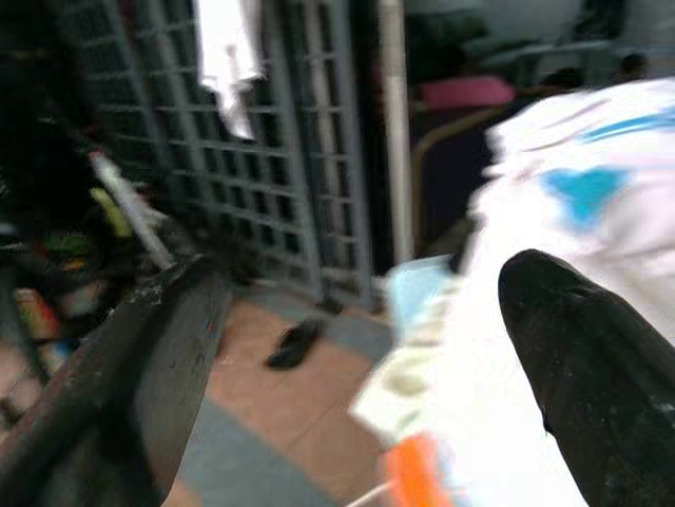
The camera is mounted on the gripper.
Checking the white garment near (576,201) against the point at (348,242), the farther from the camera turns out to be the point at (348,242).
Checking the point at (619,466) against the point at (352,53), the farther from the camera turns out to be the point at (352,53).
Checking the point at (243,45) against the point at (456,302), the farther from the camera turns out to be the point at (243,45).
